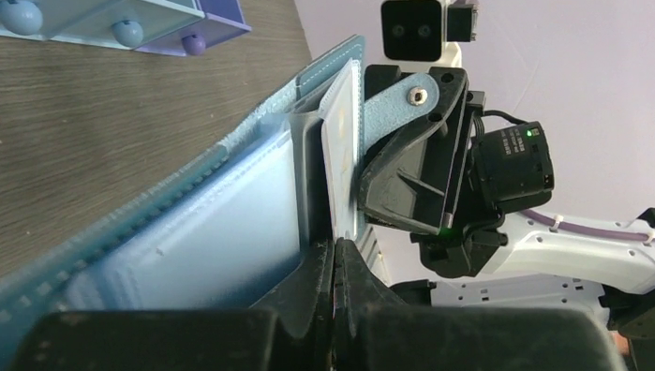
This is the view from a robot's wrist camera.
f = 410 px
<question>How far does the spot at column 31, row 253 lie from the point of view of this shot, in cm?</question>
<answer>23.1cm.</answer>
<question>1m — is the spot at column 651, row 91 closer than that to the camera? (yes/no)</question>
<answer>Yes.</answer>
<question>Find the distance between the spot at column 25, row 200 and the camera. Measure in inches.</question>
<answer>9.2in.</answer>
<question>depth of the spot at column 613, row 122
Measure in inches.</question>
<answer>26.5in.</answer>
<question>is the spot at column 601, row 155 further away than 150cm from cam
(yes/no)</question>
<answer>No.</answer>
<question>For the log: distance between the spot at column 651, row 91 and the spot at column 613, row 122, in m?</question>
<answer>0.071m.</answer>
